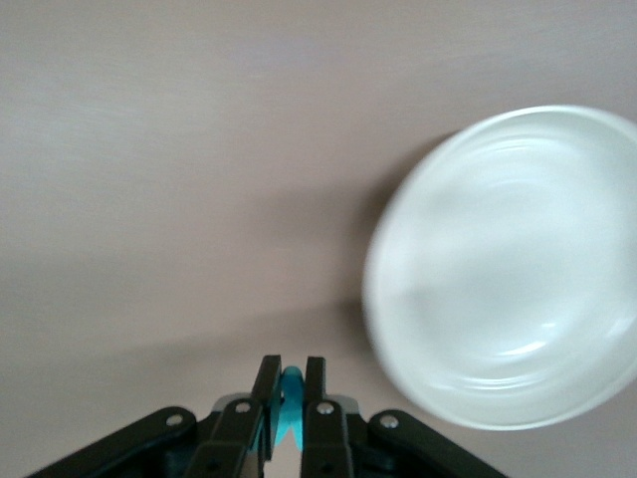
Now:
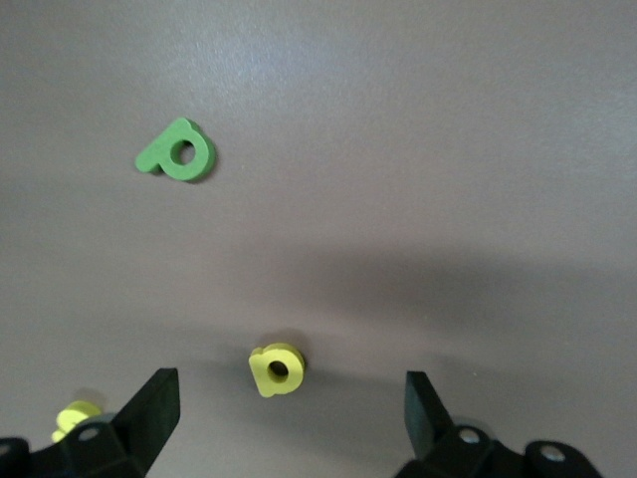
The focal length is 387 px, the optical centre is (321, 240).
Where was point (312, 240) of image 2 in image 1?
[68, 419]
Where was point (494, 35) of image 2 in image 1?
[119, 244]
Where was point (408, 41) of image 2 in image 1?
[62, 269]
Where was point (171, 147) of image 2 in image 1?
out of view
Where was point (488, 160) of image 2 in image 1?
[160, 323]
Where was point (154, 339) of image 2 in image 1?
out of view
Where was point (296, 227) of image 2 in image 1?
[51, 415]
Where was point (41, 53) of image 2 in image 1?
out of view
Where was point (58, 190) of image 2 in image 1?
out of view
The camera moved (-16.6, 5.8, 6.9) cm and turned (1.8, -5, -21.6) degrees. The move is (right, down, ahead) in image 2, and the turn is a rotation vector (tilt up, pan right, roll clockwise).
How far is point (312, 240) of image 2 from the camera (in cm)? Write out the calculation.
Match in image 1: (68, 419)
Lens distortion: small
Without the rotation = (68, 419) rotated by (-1.8, 5, 21.6) degrees = (64, 328)
Parallax in x = 64 - 312 = -248 px
Pixels from centre = 64 - 321 = -257 px
Depth = (focal length × move right - pixels from centre × move ahead) / parallax = (387 × (-16.6) - (-257) × 6.9) / (-248) = (-6424.2 - (-1773.3)) / (-248) = -4650.9 / (-248) = 18.8 cm
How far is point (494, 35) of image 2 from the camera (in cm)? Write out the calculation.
Match in image 1: (119, 244)
Lens distortion: small
Without the rotation = (119, 244) rotated by (-1.8, 5, 21.6) degrees = (170, 190)
Parallax in x = 170 - 494 = -324 px
Pixels from centre = 170 - 321 = -151 px
Depth = (focal length × move right - pixels from centre × move ahead) / parallax = (387 × (-16.6) - (-151) × 6.9) / (-324) = (-6424.2 - (-1041.9)) / (-324) = -5382.3 / (-324) = 16.6 cm
